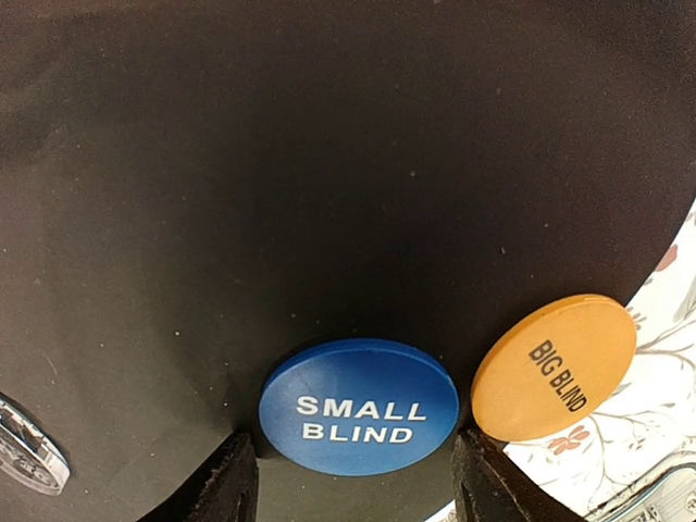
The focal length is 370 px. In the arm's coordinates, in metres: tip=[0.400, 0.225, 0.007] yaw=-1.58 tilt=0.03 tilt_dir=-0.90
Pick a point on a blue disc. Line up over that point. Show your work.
Blue disc: pixel (353, 407)
Spot straight below the gripper: (354, 448)
Error right in the picture ≈ 0.000 m
Error up in the picture ≈ 0.024 m
Picture right, in the arm's axes = (cos(yaw), sin(yaw)) = (cos(-1.58), sin(-1.58)) = (-0.009, -1.000)
Picture up, in the arm's axes = (-sin(yaw), cos(yaw)) = (1.000, -0.009)
Move = error right · picture right + error up · picture up = 0.000 · (-0.009, -1.000) + 0.024 · (1.000, -0.009) = (0.024, 0.000) m
Goal = tip + move = (0.400, 0.225) + (0.024, 0.000) = (0.424, 0.225) m
Length of the move = √(0.024² + 0.000²) = 0.024 m
Lined up already (within 0.02 m)? 0.024 ≥ 0.02, so no
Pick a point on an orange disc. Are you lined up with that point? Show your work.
Orange disc: pixel (561, 361)
Spot straight below the gripper: (354, 448)
Error right in the picture ≈ 0.050 m
Error up in the picture ≈ 0.031 m
Picture right, in the arm's axes = (cos(yaw), sin(yaw)) = (cos(-1.58), sin(-1.58)) = (-0.009, -1.000)
Picture up, in the arm's axes = (-sin(yaw), cos(yaw)) = (1.000, -0.009)
Move = error right · picture right + error up · picture up = 0.050 · (-0.009, -1.000) + 0.031 · (1.000, -0.009) = (0.031, -0.050) m
Goal = tip + move = (0.400, 0.225) + (0.031, -0.050) = (0.431, 0.175) m
Length of the move = √(0.031² + (-0.050)²) = 0.059 m
Lined up (within 0.02 m)? 0.059 ≥ 0.02, so no
